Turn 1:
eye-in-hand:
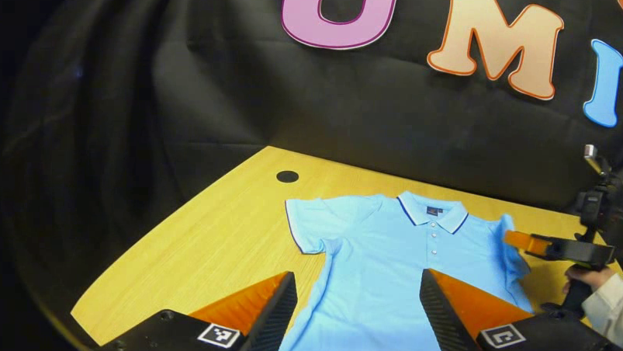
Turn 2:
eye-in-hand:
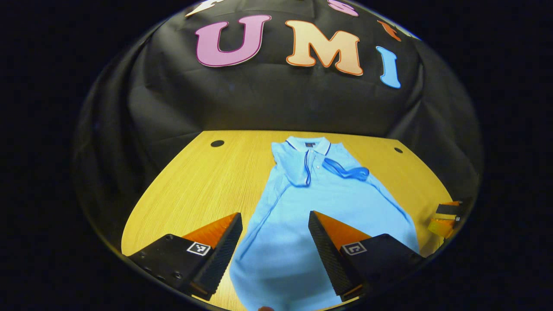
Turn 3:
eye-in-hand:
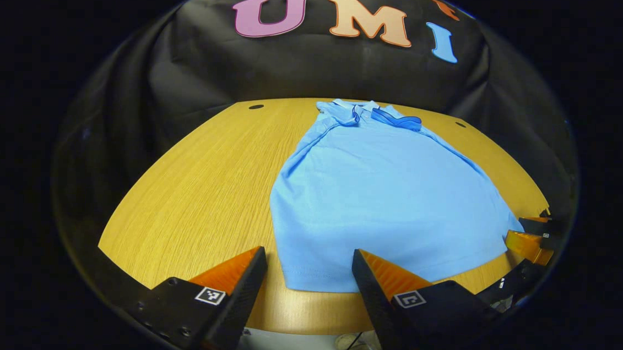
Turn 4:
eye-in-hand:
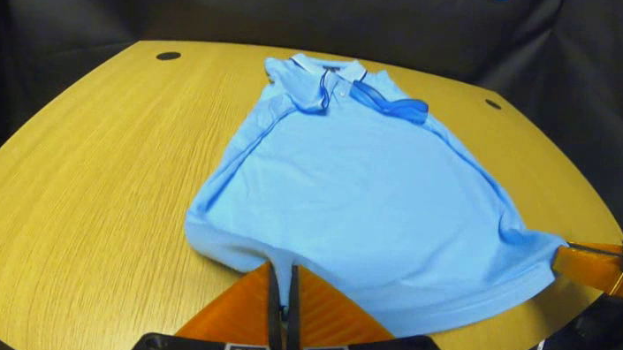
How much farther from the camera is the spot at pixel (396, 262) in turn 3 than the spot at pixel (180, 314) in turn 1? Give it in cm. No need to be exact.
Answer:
5
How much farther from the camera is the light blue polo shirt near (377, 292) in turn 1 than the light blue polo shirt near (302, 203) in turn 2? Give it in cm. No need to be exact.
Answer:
4
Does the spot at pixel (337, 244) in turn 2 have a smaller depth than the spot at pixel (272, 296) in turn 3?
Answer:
yes
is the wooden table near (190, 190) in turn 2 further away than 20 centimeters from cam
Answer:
yes
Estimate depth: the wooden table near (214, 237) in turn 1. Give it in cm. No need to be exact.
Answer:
38
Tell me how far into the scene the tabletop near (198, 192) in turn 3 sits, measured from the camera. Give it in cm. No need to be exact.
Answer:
20
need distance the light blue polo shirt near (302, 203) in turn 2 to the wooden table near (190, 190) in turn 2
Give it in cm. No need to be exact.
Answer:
25
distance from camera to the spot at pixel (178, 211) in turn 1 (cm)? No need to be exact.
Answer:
42
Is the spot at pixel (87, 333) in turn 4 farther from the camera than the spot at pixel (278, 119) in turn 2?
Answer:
no
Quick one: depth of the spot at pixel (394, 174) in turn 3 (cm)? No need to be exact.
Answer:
23
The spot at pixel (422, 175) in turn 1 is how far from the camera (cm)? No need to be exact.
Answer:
59
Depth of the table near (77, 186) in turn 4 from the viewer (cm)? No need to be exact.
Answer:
21
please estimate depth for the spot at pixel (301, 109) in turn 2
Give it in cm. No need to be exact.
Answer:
54
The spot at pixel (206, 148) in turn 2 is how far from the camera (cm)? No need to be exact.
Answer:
45
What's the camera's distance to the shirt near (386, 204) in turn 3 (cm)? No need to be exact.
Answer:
19
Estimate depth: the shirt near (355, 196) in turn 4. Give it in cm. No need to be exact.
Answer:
28
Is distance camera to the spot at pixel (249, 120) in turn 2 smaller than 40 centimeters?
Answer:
no
